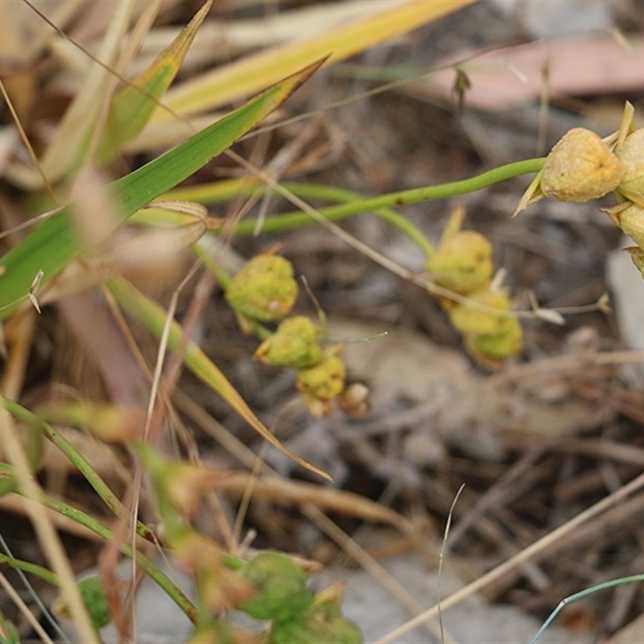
**Question:** Looking at this picture, how long is the seed pod cluster at pixel column 291, row 336? Roughly is fine.
**Answer:** ~25 mm

**Question:** depth check: the yellow seed capsule at pixel column 580, row 167 vs the green stem at pixel column 354, row 200, which is farther
**Answer:** the green stem

